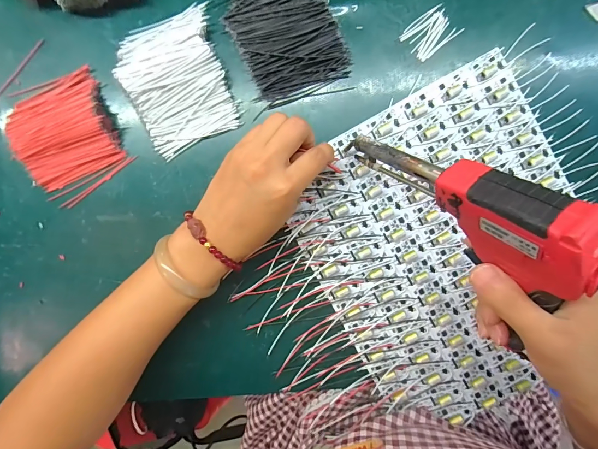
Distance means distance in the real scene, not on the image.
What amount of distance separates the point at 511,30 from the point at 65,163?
42.7 centimetres

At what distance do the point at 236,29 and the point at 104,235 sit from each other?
22.9 centimetres

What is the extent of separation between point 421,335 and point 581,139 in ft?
0.75

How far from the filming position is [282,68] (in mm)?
299

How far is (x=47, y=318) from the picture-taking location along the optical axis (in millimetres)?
336

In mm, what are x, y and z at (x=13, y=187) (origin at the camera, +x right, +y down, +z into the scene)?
(-274, -36, 333)

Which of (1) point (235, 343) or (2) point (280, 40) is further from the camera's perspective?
(1) point (235, 343)

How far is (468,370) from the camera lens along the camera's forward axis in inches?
12.07

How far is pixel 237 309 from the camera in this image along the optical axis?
319 millimetres

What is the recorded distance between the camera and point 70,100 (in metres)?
0.31

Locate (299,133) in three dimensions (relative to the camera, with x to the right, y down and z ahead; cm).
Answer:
(0.1, -7.0, 25.1)

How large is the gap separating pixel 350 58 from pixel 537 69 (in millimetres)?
169

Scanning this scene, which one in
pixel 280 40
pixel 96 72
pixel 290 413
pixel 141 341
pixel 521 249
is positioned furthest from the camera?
pixel 290 413

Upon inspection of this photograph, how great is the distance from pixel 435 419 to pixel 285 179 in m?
0.26

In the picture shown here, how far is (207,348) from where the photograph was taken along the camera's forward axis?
0.33 m

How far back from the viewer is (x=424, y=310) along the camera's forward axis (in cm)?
30.7

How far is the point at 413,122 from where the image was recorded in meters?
0.30

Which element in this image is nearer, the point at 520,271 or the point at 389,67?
the point at 520,271

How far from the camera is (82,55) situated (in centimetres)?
31.7

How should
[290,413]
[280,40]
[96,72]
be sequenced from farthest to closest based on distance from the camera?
[290,413], [96,72], [280,40]

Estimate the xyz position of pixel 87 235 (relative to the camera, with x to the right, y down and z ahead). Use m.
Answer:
(-0.203, 0.011, 0.330)

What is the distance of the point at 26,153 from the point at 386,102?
1.095 feet
